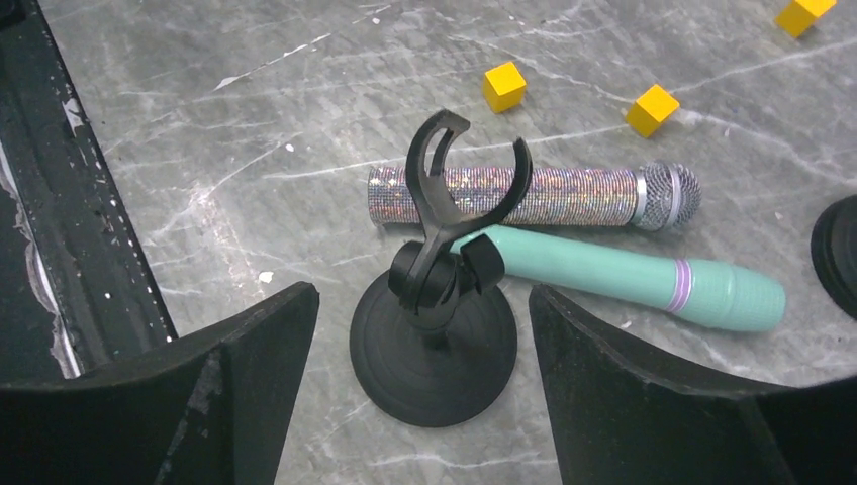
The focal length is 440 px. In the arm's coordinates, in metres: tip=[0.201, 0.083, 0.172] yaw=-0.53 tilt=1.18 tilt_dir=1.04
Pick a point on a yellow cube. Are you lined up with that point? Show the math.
Yellow cube: pixel (504, 85)
Going straight down, the gripper lands at: (419, 295)
Gap right in the image ≈ 0.057 m
Gap up in the image ≈ 0.191 m
Image right, in the arm's axes = (cos(yaw), sin(yaw)) = (cos(-0.53), sin(-0.53)) = (0.863, -0.506)
Image up, in the arm's axes = (-sin(yaw), cos(yaw)) = (0.506, 0.863)
Move = gap right × image right + gap up × image up = 0.057 × (0.863, -0.506) + 0.191 × (0.506, 0.863) = (0.146, 0.136) m
Target = tip + move = (0.201, 0.083) + (0.146, 0.136) = (0.347, 0.219) m
Distance to move = √(0.146² + 0.136²) = 0.200 m
Lined up (within 0.02 m)? 0.200 ≥ 0.02, so no
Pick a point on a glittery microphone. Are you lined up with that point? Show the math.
Glittery microphone: pixel (647, 197)
Going straight down, the gripper lands at: (419, 295)
Gap right in the image ≈ 0.146 m
Gap up in the image ≈ 0.089 m
Image right, in the arm's axes = (cos(yaw), sin(yaw)) = (cos(-0.53), sin(-0.53)) = (0.863, -0.506)
Image up, in the arm's axes = (-sin(yaw), cos(yaw)) = (0.506, 0.863)
Move = gap right × image right + gap up × image up = 0.146 × (0.863, -0.506) + 0.089 × (0.506, 0.863) = (0.171, 0.003) m
Target = tip + move = (0.201, 0.083) + (0.171, 0.003) = (0.372, 0.086) m
Distance to move = √(0.171² + 0.003²) = 0.171 m
Lined up (within 0.02 m)? 0.171 ≥ 0.02, so no
